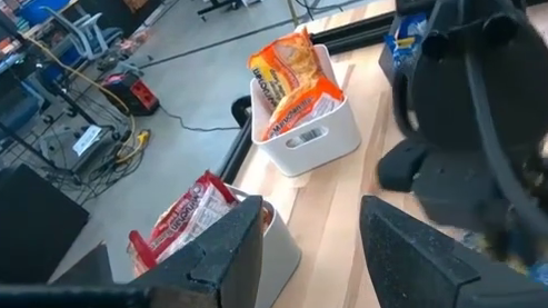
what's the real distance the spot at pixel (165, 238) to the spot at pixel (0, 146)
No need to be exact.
299 cm
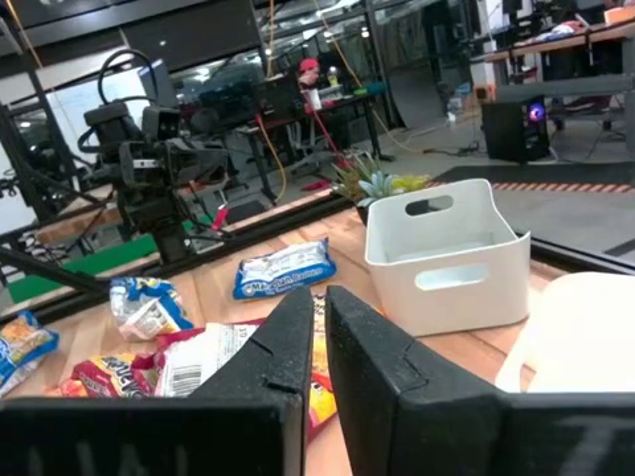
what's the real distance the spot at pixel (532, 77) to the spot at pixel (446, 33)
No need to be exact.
170 cm
